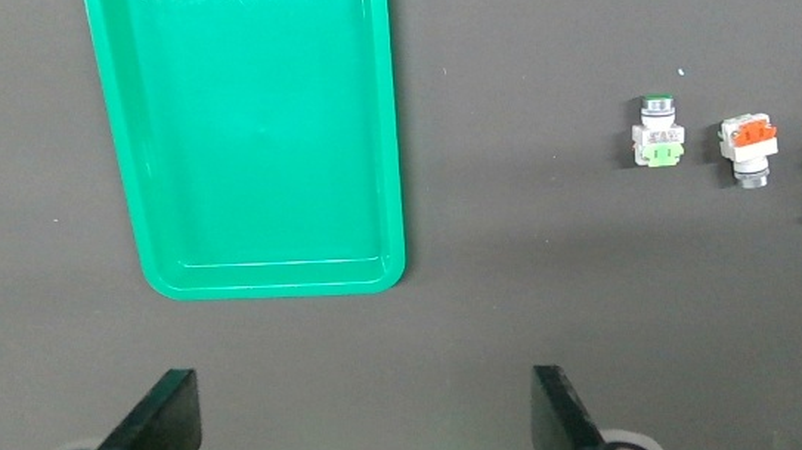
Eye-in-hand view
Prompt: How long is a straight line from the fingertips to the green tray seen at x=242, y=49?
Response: 44 cm

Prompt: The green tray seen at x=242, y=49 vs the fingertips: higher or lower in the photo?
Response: higher

